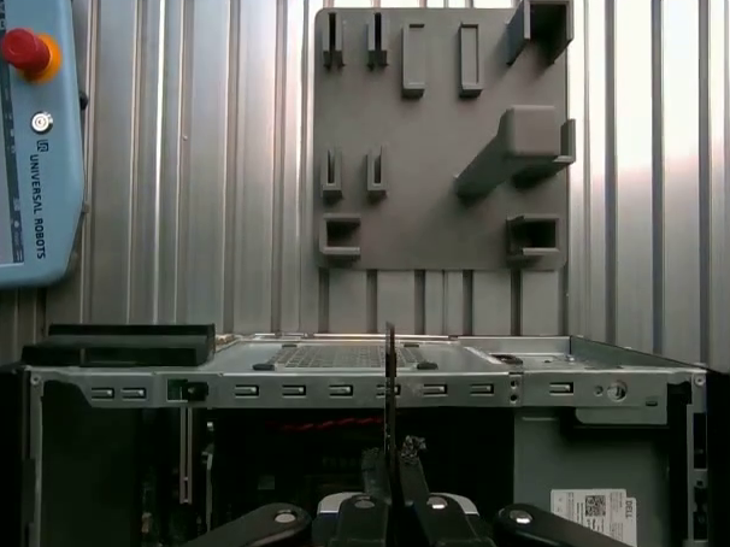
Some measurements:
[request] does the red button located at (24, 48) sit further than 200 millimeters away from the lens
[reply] Yep
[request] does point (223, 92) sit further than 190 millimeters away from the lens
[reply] Yep
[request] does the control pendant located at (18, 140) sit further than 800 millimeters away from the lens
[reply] Nope
